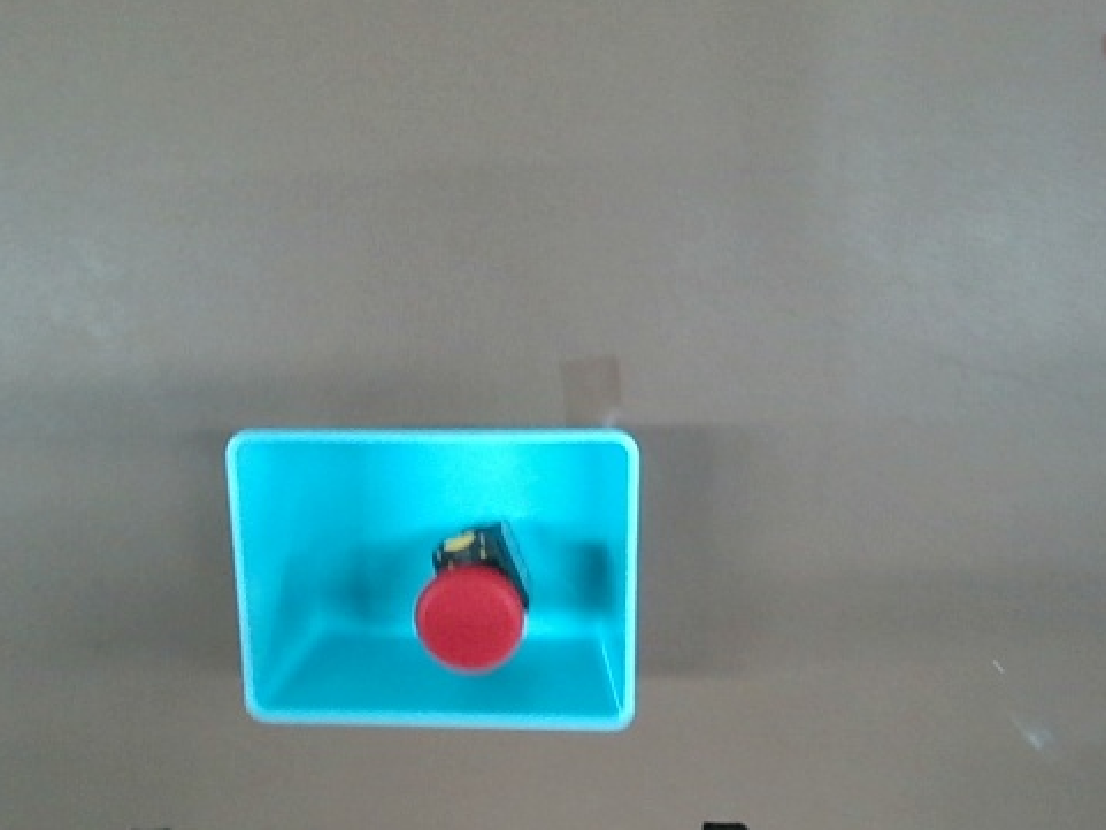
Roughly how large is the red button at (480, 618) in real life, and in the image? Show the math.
Real size ≈ 3.7 cm
Opposite edges: (417, 618), (523, 618)
Size in the image = 523 − 417 = 106 px
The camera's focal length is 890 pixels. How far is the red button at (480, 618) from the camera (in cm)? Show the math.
Depth = focal length × real size / size in the image = 890 × 3.7 / 106 = 31.1 cm
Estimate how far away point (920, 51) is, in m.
0.334
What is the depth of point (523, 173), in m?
0.352
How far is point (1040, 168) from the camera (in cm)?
33.9
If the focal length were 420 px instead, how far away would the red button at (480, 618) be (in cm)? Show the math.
Depth = focal length × real size / size in the image = 420 × 3.7 / 106 = 14.7 cm
